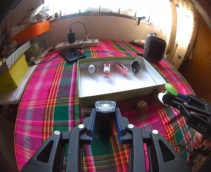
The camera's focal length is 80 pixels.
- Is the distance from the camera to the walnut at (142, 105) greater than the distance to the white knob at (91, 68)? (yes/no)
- no
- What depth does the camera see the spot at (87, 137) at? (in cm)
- about 6.7 cm
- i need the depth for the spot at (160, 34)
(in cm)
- about 41.9 cm
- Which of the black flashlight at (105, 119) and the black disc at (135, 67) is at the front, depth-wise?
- the black flashlight
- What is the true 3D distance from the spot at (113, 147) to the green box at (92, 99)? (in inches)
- about 4.0 in
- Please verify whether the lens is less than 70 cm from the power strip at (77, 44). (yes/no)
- yes
